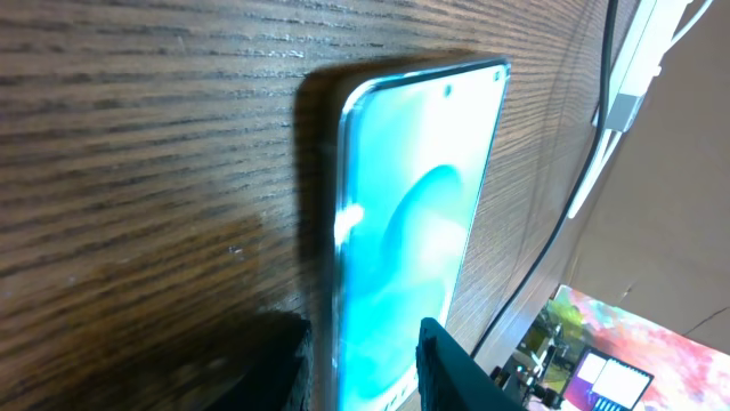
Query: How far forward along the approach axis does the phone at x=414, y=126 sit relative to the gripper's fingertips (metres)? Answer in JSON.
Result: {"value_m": 0.010}
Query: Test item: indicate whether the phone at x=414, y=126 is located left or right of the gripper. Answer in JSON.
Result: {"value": "right"}
